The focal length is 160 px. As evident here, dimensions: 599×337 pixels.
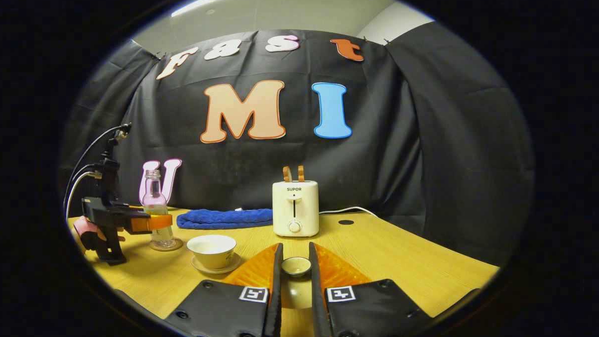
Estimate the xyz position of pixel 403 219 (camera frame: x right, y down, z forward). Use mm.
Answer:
(467, 255, 574)

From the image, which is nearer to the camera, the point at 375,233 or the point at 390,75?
the point at 375,233

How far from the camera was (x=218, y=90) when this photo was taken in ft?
2.005

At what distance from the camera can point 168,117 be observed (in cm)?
59.6

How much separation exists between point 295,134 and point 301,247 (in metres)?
0.496

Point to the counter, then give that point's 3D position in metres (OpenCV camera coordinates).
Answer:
(402,264), at (0.189, 0.193, 0.195)

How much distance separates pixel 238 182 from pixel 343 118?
1.852 feet

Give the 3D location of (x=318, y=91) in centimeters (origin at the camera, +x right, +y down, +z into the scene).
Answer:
(9.0, -40.5, 65.5)

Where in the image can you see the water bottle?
(156, 211)

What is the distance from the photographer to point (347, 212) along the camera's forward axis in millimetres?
659

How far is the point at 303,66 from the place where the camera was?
65.8 cm

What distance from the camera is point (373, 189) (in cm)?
62.7

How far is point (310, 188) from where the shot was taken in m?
0.404

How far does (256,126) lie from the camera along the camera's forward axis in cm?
64.1

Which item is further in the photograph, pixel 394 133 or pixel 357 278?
pixel 394 133

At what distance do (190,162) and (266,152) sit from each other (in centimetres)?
38.1

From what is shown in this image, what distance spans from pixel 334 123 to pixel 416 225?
0.630 metres

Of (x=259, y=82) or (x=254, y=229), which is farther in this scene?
(x=259, y=82)

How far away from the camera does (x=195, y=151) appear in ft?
2.063
